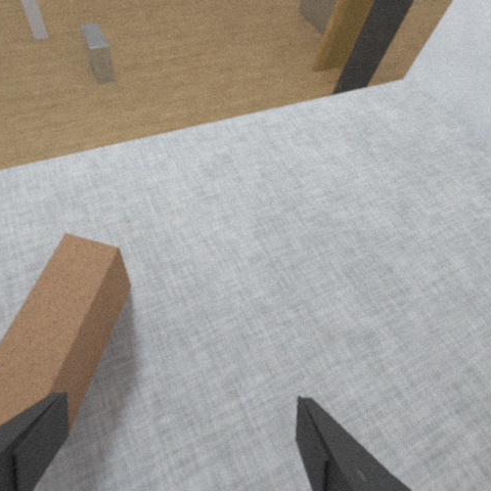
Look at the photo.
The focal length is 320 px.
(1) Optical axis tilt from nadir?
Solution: 32°
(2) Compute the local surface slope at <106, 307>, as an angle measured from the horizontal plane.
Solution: 90°
